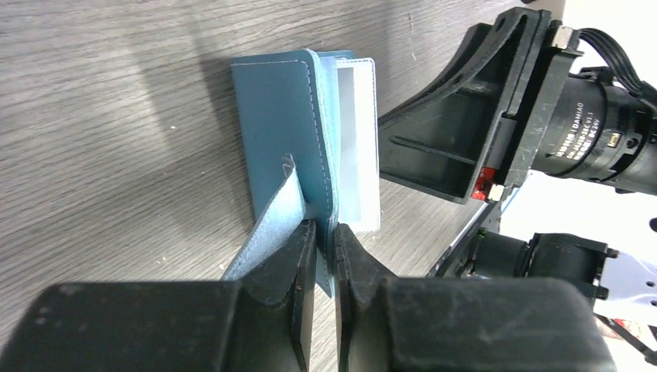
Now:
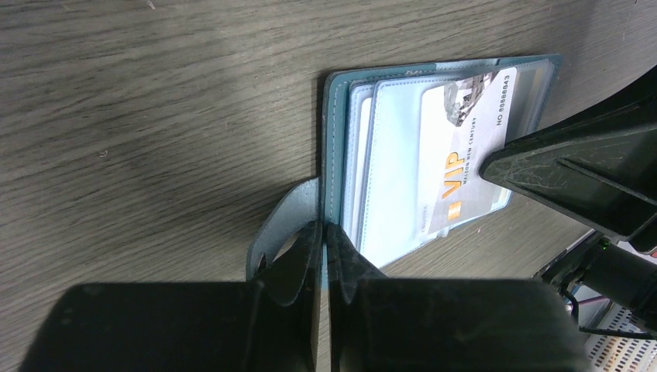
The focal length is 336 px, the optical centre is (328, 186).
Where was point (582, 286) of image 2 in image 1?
[478, 276]
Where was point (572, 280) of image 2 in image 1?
[463, 273]
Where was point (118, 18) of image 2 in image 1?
out of view
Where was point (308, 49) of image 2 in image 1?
[29, 105]
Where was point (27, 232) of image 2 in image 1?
out of view
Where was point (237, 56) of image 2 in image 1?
out of view
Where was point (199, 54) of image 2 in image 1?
out of view
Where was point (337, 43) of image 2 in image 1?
[68, 96]
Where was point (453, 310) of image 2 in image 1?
on the gripper
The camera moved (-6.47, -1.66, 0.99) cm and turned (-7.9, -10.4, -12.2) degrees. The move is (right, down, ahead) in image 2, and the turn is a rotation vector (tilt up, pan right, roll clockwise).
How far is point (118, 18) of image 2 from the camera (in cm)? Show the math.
Match in image 1: out of view, so can't triangulate
Depth ~ 8.3 cm
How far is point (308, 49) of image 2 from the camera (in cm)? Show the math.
Match in image 1: (29, 105)
Lens distortion: small
Corrected for the turn = (29, 105) rotated by (7.9, 10.4, 12.2) degrees = (137, 16)
Parallax in x = 137 - 308 = -171 px
Pixels from centre = 137 - 328 = -191 px
Depth = (focal length * move right - pixels from centre * move ahead) / parallax = (336 * (-6.47) - (-191) * 0.99) / (-171) = (-2173.92 - (-189.09)) / (-171) = -1984.83 / (-171) = 11.6 cm
